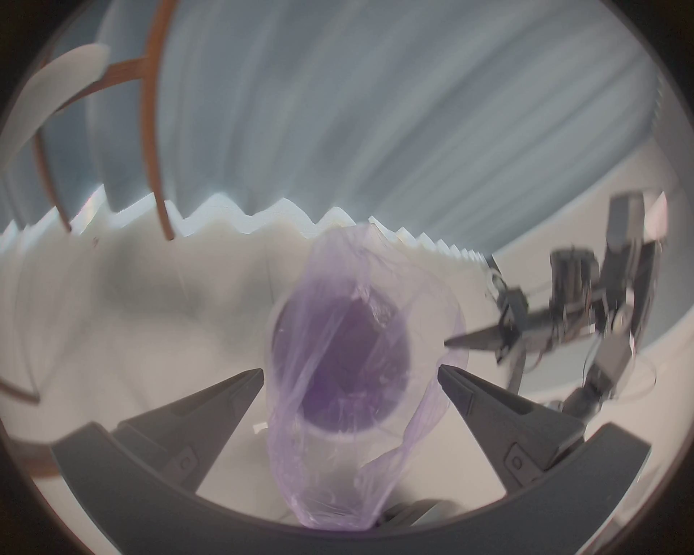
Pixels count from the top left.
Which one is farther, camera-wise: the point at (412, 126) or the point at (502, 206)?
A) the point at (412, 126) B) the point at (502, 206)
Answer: B) the point at (502, 206)
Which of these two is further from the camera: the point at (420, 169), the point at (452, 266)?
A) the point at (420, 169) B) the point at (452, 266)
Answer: B) the point at (452, 266)
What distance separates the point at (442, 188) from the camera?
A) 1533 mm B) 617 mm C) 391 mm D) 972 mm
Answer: B) 617 mm
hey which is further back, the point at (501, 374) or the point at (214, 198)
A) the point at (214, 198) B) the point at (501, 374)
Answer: B) the point at (501, 374)
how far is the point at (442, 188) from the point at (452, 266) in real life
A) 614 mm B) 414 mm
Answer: A) 614 mm
